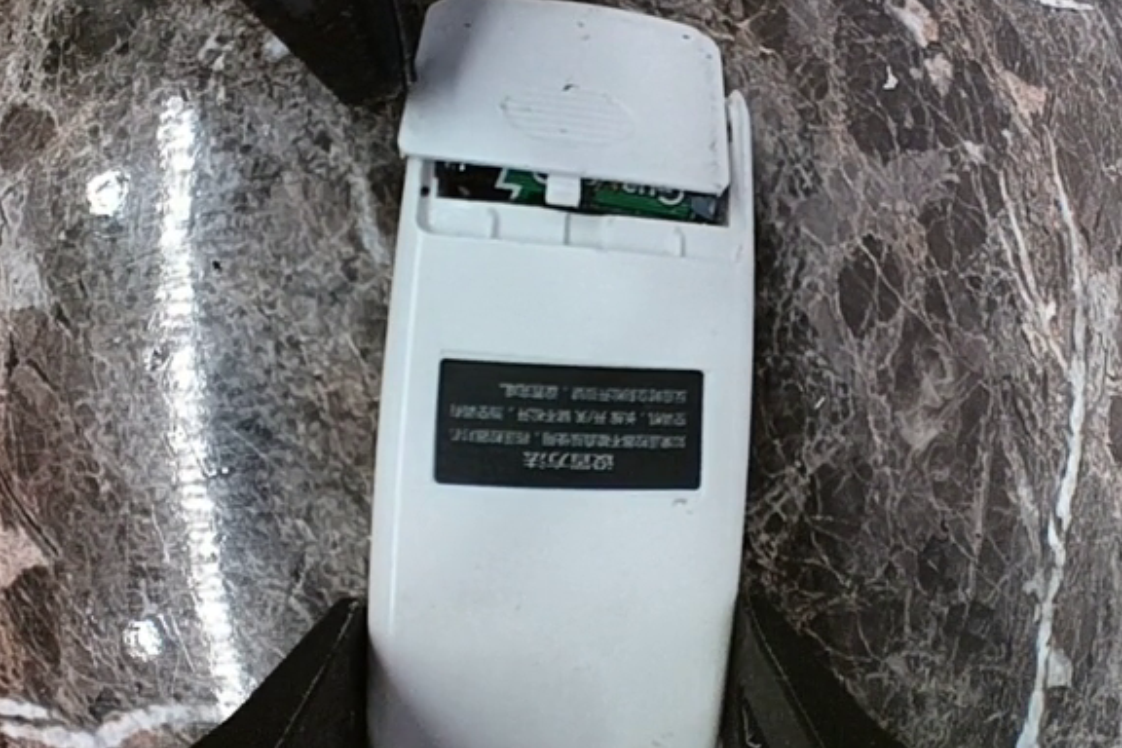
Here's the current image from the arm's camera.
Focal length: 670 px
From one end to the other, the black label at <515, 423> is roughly 3.6 cm.
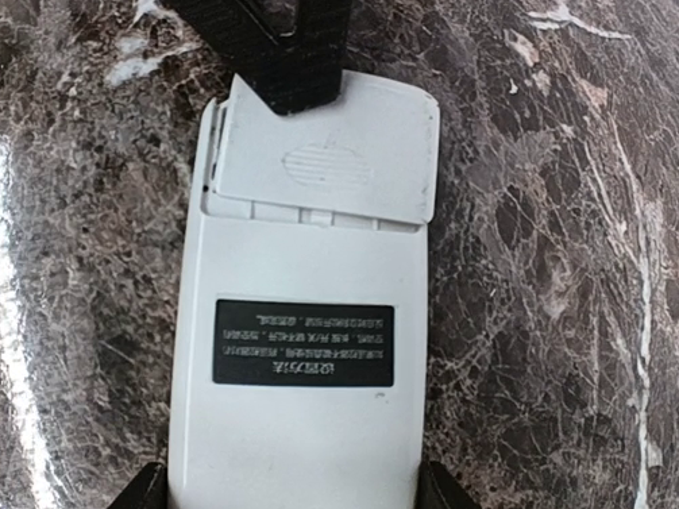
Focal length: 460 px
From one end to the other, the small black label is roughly 3.6 cm.
